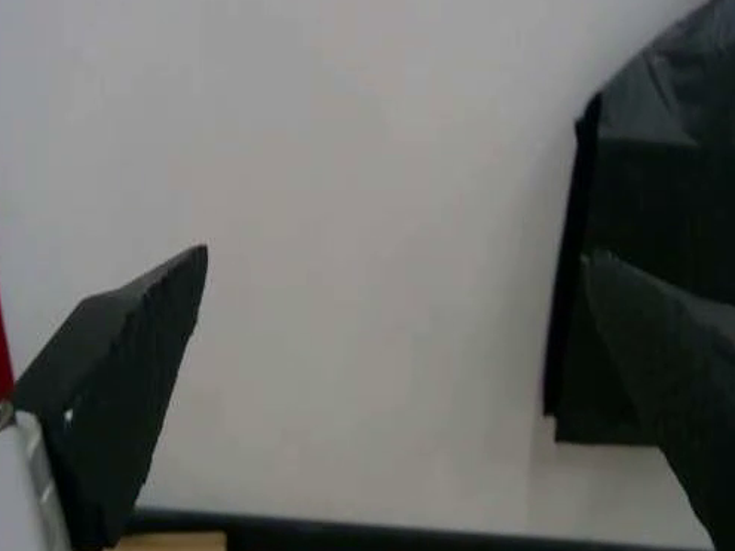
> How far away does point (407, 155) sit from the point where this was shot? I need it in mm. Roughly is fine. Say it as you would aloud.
four hundred eighty millimetres
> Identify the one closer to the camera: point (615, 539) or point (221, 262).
point (221, 262)
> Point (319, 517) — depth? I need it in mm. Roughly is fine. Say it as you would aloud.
six hundred seven millimetres
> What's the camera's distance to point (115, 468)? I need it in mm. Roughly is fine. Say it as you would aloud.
eighty-four millimetres
